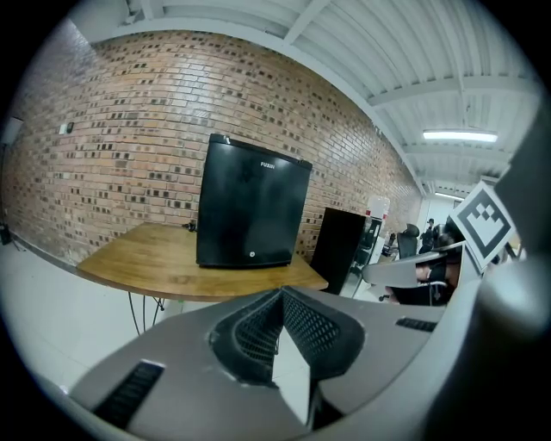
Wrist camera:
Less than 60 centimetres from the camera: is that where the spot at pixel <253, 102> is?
no
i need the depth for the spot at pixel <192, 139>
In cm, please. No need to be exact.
About 74 centimetres from the camera.
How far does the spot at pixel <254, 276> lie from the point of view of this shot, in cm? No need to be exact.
The camera is 49 centimetres from the spot at pixel <254, 276>.
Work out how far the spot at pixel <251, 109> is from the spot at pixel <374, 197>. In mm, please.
1540 millimetres or so.
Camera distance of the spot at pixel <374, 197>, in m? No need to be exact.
It's roughly 1.31 metres from the lens.
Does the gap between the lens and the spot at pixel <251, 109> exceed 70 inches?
no
